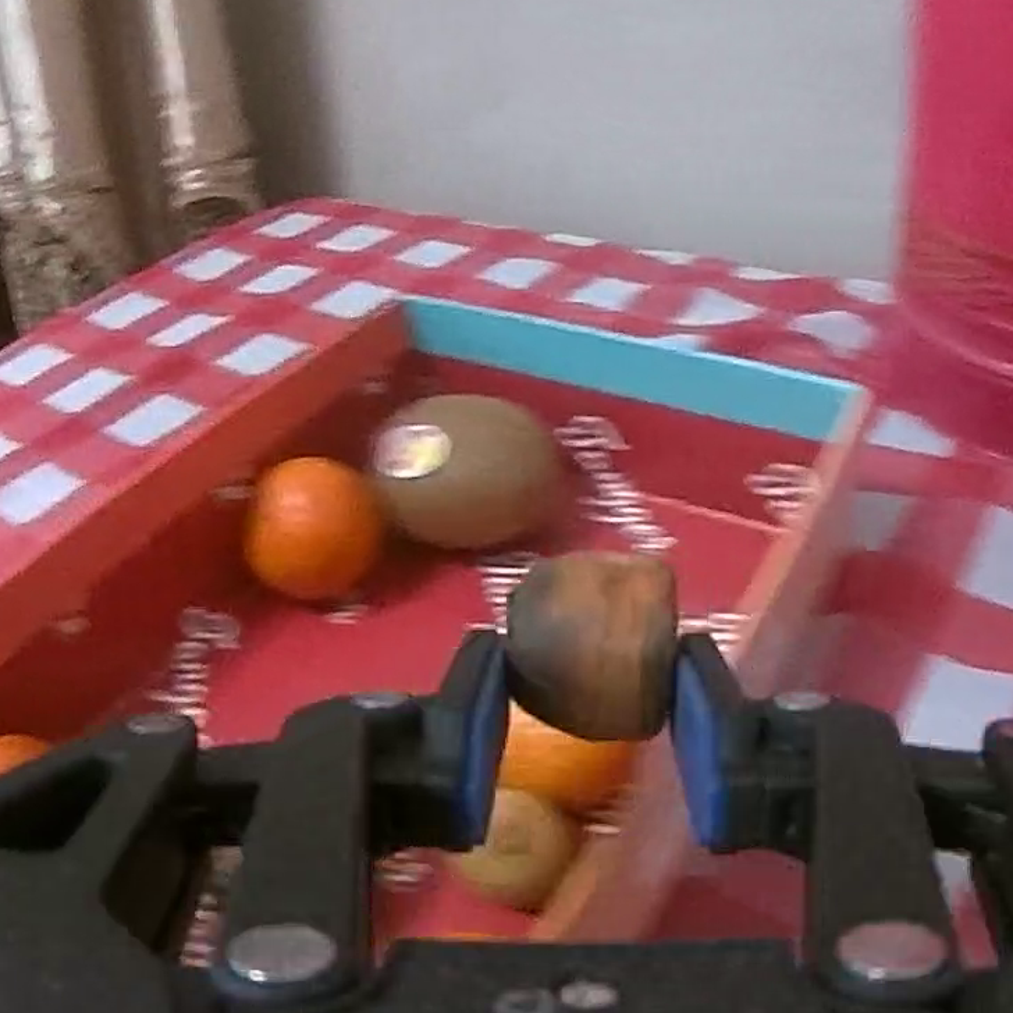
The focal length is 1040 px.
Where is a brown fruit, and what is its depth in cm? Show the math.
Location: (594, 644)
Endpoints: (592, 551), (592, 740)
Size in the image = 740 − 551 = 189 px
True size ≈ 2.5 cm
Distance from the camera = focal length × true size ÷ size in the image = 1040 × 2.5 ÷ 189 = 13.8 cm
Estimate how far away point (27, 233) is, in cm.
63.8
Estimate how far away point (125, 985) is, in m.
0.050
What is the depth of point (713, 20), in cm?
50.6
